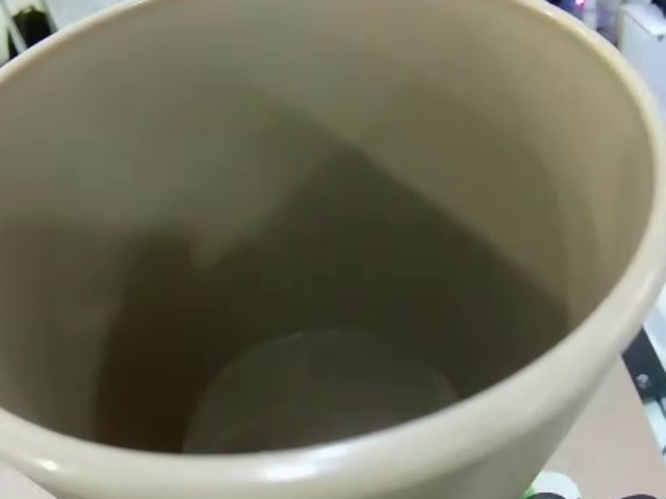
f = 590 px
Prompt: Could you estimate how far the surface at (610, 28) is from the camera?
Response: That's 1.98 m.

Prompt: Please compare the surface at (618, 451) and the surface at (665, 29) and say which is nearer to the camera.
Response: Pretty sure it's the surface at (618, 451).

Prompt: How far would I have to move to get from the surface at (631, 446) to the surface at (652, 475) in a straight line?
Response: That's roughly 0.03 m.

Prompt: Does the camera see the surface at (631, 446) from a shorter distance than the surface at (23, 33)? (Y/N)
Response: Y.

Prompt: Who's closer to the camera, the surface at (652, 475) or the surface at (605, 10)?
Response: The surface at (652, 475) is nearer.

Prompt: Let me check the distance from the surface at (618, 451) to the surface at (605, 10).
Response: ~2.10 m

